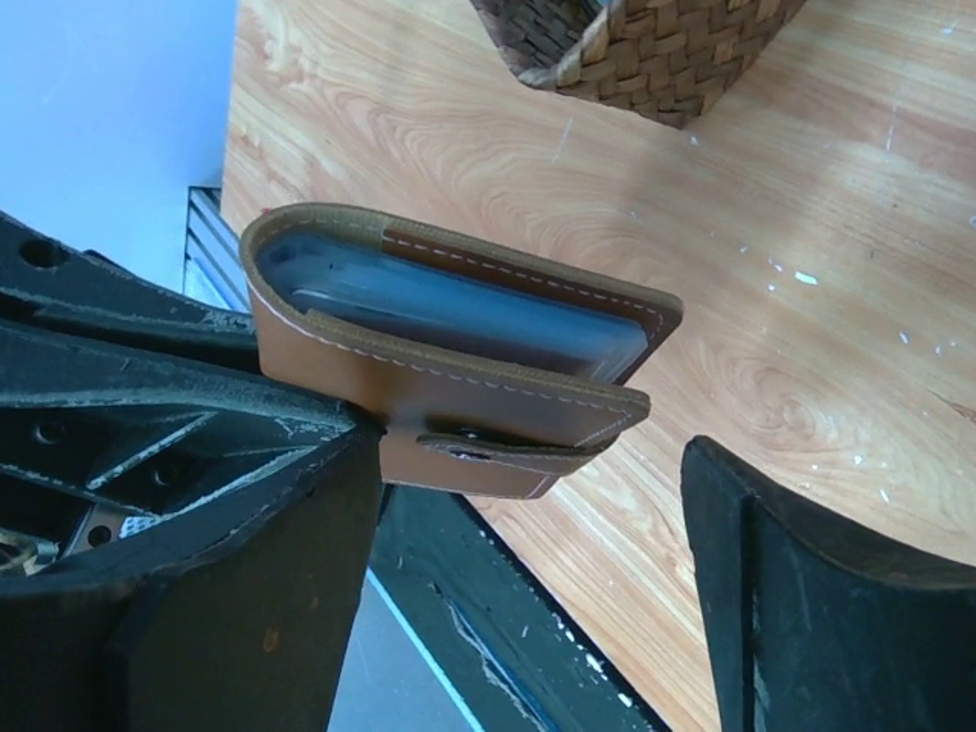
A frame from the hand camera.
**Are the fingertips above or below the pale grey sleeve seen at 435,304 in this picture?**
Below

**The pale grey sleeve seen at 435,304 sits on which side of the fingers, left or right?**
Left

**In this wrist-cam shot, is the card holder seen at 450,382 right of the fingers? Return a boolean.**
False

